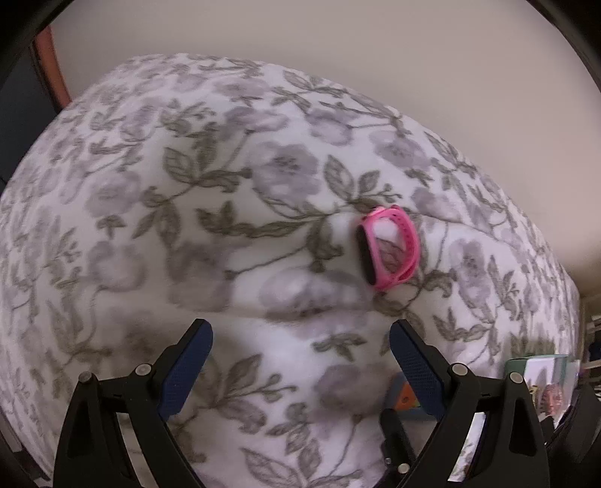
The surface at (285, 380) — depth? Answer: Approx. 138 millimeters
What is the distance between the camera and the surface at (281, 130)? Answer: Approx. 205 millimeters
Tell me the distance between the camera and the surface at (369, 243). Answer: Approx. 157 millimeters
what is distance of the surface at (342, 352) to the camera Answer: Approx. 148 millimeters
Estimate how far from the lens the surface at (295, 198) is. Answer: Approx. 181 millimeters
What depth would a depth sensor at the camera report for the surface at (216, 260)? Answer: Approx. 156 millimeters
